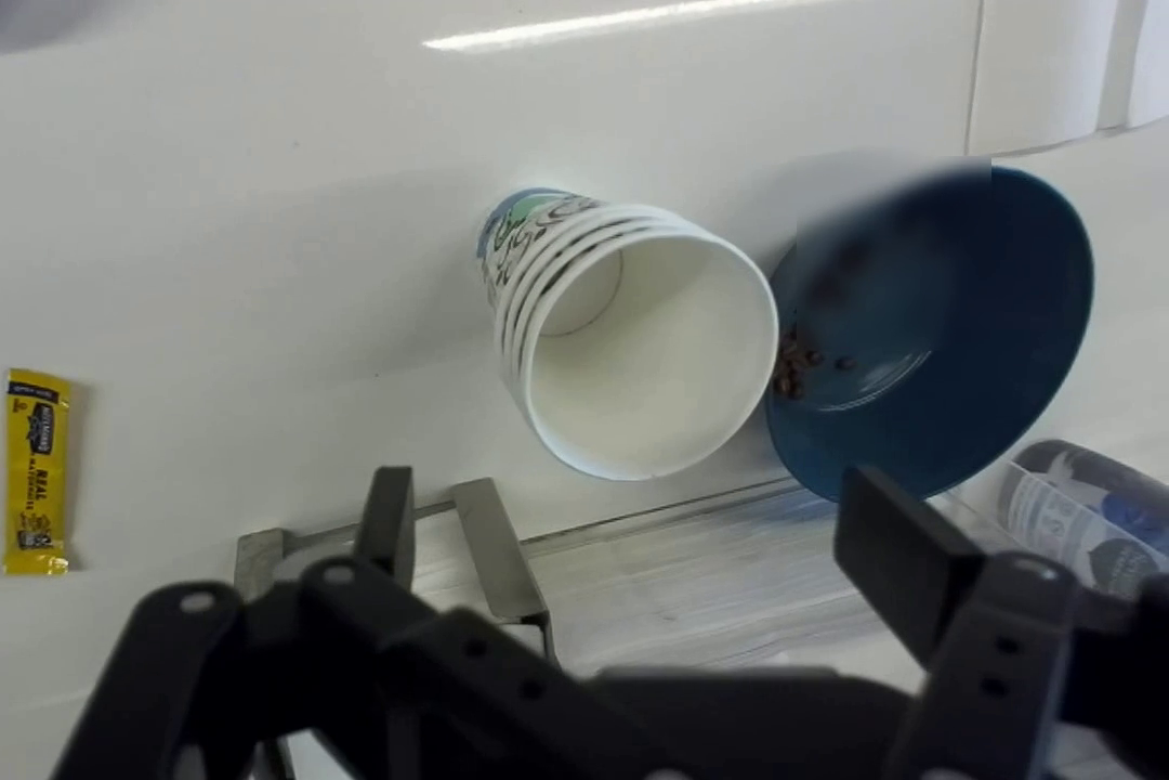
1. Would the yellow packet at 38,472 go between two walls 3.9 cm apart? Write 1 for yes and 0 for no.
1
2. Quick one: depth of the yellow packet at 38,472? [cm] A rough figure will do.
The depth of the yellow packet at 38,472 is 37 cm.
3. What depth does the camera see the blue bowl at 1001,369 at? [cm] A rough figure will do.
The blue bowl at 1001,369 appears at a camera distance of 42 cm.
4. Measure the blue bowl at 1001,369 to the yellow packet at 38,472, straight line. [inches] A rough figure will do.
In the real scene, the blue bowl at 1001,369 and the yellow packet at 38,472 are separated by 19 in, point to point.
